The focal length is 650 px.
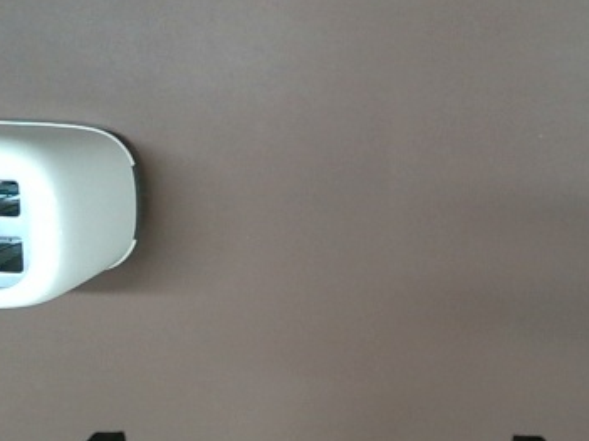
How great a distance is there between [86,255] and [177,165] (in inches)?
5.42

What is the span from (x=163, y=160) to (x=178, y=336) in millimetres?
175

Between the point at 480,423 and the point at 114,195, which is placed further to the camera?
the point at 480,423

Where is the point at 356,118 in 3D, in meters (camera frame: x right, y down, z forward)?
(0.058, -0.095, 0.603)

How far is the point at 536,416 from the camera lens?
63.0 centimetres

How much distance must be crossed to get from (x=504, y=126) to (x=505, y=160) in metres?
0.031

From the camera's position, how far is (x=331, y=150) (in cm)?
61.1

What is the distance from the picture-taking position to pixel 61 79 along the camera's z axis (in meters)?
0.630

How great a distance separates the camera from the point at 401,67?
1.939 ft

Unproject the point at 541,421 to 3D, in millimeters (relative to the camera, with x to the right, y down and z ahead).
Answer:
(248, 203, 630)

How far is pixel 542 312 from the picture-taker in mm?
612

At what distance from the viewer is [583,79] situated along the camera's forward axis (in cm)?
57.3

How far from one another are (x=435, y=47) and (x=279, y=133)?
0.537 feet

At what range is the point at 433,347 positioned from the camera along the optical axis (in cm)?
63.1

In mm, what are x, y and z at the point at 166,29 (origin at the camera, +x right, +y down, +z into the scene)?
(-115, -175, 610)

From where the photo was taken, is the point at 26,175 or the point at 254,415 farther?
the point at 254,415

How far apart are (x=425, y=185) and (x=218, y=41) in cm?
23.2

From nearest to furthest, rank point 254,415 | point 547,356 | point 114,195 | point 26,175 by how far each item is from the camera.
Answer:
1. point 26,175
2. point 114,195
3. point 547,356
4. point 254,415

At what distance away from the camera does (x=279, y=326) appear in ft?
2.116

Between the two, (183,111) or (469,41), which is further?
(183,111)

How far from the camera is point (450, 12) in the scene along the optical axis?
0.578 meters

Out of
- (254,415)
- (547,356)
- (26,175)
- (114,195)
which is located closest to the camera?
(26,175)

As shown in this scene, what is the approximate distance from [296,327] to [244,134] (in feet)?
0.635
